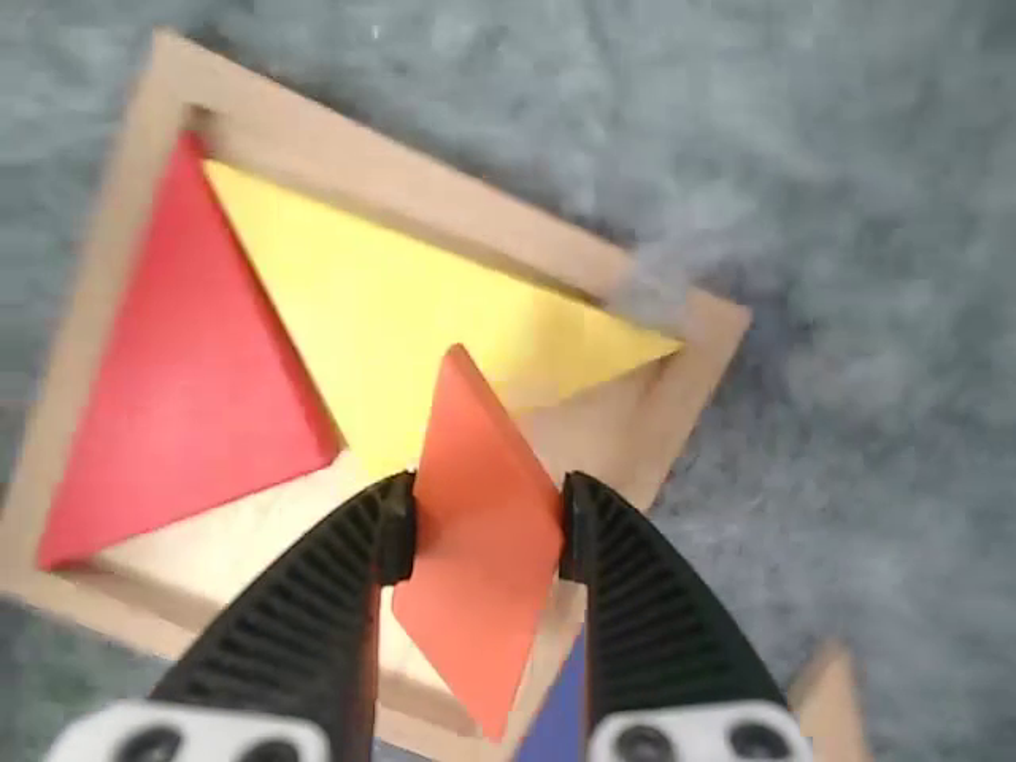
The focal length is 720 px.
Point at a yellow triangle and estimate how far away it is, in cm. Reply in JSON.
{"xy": [372, 302], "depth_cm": 14.0}
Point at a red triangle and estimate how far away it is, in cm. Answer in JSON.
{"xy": [207, 413], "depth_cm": 14.5}
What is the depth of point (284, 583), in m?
0.095
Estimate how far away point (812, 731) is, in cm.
16.5
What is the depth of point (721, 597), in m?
0.164
